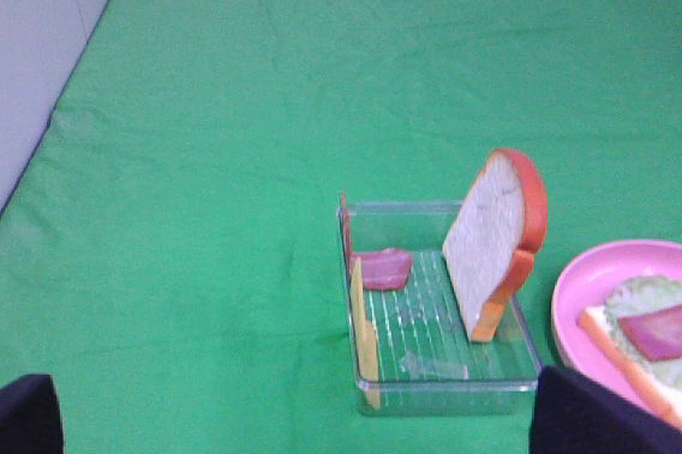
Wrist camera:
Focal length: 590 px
Q: For the next grasp on the bread near [494, 240], shift left or shift right?
A: right
Q: How far to the side of the end effector does the sandwich near [635, 327] lie (millimeters)? Roughly is fine.
A: right by 271
Q: Is the sandwich near [635, 327] beyond where the jaws end up after a 220 mm advance along their pointing direction?
A: yes
